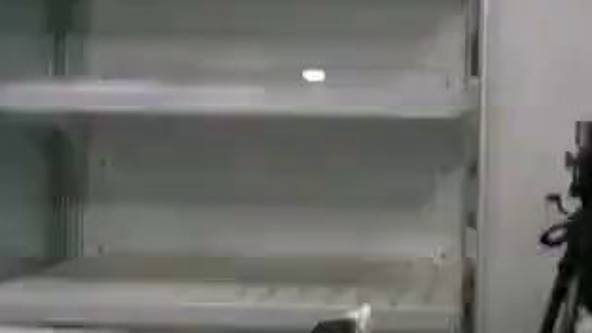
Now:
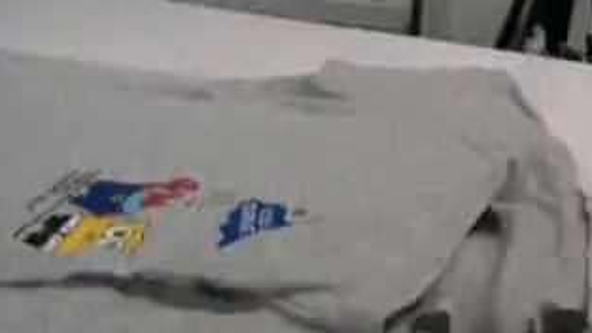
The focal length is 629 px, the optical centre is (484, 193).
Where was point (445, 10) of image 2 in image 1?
[487, 297]
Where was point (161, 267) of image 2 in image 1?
out of view
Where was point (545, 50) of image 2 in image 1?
out of view
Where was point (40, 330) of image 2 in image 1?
out of view
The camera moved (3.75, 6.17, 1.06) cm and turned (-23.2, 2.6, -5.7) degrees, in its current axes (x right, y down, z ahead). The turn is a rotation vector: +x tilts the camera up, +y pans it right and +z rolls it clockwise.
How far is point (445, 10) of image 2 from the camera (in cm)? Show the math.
Match in image 1: (487, 297)
Lens distortion: small
Corrected for the turn = (487, 297) rotated by (23.2, -2.6, 5.7) degrees = (460, 37)
Parallax in y = 37 - 10 = 27 px
Pixels from centre = 37 - 193 = -156 px
Depth = (focal length × move down - pixels from centre × move ahead) / parallax = (629 × 6.17 - (-156) × 1.06) / 27 = (3880.93 - (-165.36)) / 27 = 4046.29 / 27 = 149.9 cm
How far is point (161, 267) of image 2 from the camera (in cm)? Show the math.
Match in image 1: out of view, so can't triangulate
Estimated depth ≈ 30.3 cm
